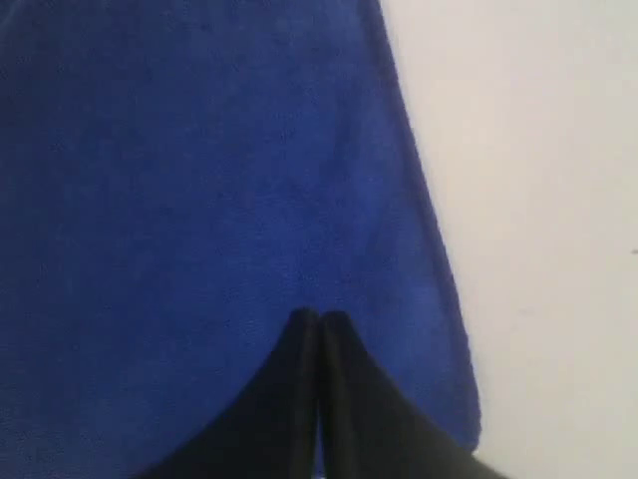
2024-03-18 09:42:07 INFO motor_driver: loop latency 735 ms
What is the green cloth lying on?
The cloth is blue, not green, and it is lying on a pale, whitish surface.
How far away from the viewer does the towel at column 199, row 200 sit?
16.0 cm or so.
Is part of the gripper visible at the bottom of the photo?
Yes, dark gripper fingers can be seen at the bottom.
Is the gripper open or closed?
It looks closed.
How far apart, point to point, are the point at column 281, row 74 and the towel at column 199, row 200?
It's about 4.8 cm.
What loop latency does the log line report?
735 ms
Please report the distance between the lens and the point at column 381, row 151.
16.0 cm or so.
